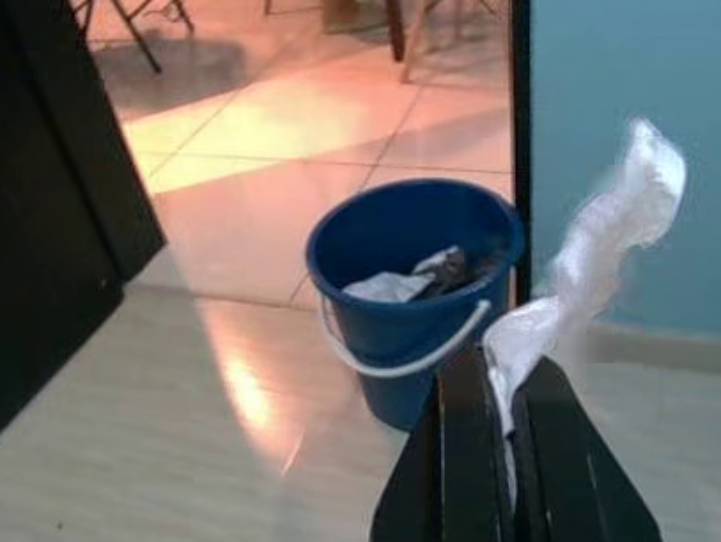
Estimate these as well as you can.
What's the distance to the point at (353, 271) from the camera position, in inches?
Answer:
Approximately 41.8 inches.
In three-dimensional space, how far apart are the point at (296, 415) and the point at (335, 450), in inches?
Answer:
About 3.8 inches, straight-line.
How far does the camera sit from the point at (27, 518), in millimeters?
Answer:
1025 millimeters from the camera.
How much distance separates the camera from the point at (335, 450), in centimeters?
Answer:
Its depth is about 102.8 centimeters.
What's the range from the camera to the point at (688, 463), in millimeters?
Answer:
Looks like 915 millimeters.
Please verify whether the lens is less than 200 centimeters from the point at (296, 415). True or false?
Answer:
true
